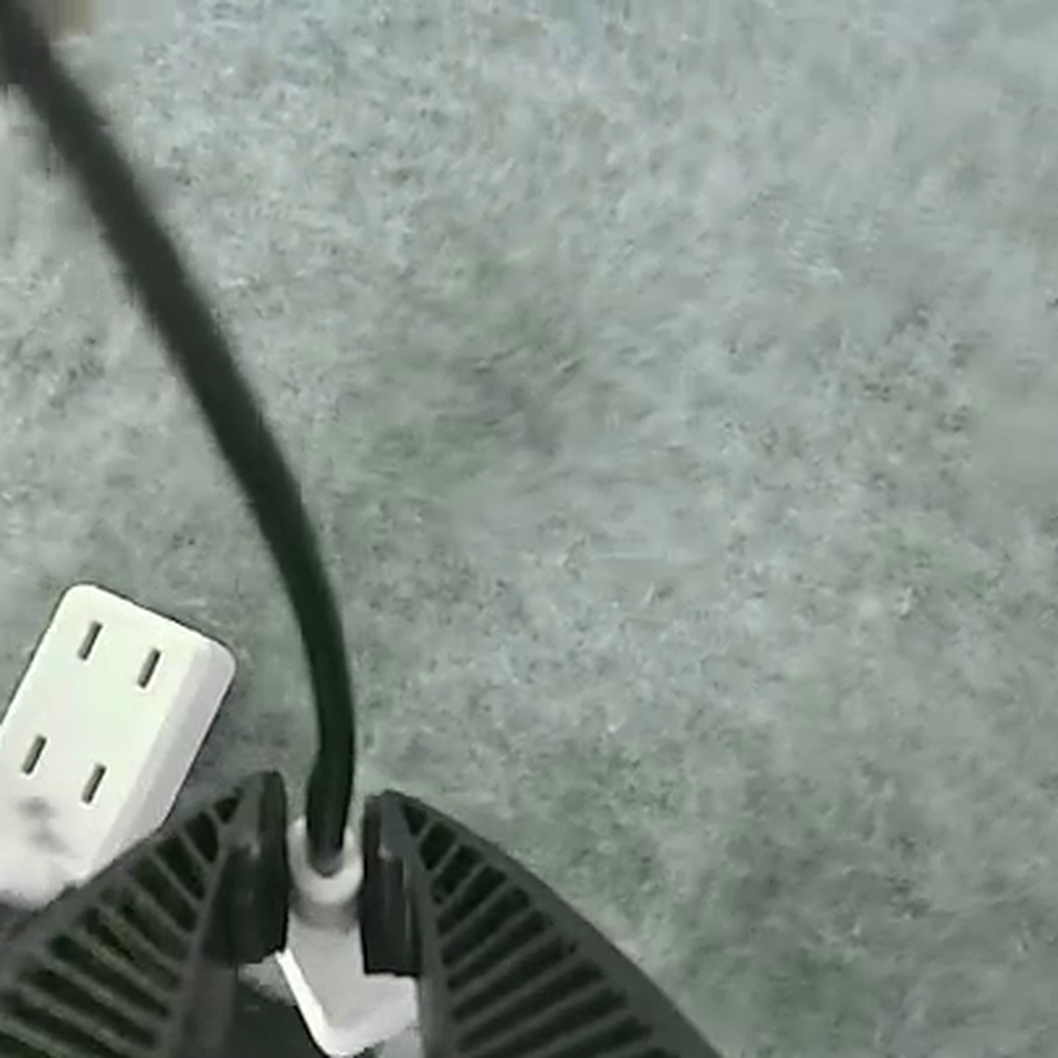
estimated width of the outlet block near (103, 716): 35mm.
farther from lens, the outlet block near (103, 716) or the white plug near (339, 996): The outlet block.
